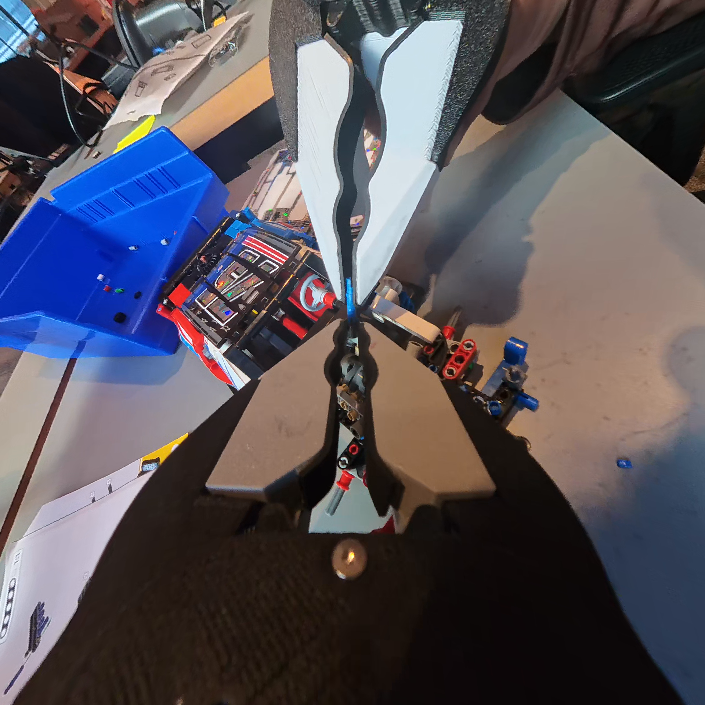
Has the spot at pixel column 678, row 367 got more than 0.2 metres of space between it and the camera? No.
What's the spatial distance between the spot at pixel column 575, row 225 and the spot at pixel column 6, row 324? 0.428 metres.
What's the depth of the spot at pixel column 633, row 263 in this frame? 0.156 metres.
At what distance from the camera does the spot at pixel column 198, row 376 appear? 0.266 metres.
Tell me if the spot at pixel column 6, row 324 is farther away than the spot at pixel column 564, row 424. Yes.
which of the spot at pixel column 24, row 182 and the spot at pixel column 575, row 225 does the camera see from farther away The spot at pixel column 24, row 182.
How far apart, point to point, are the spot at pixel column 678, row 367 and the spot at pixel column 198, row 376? 0.314 metres.
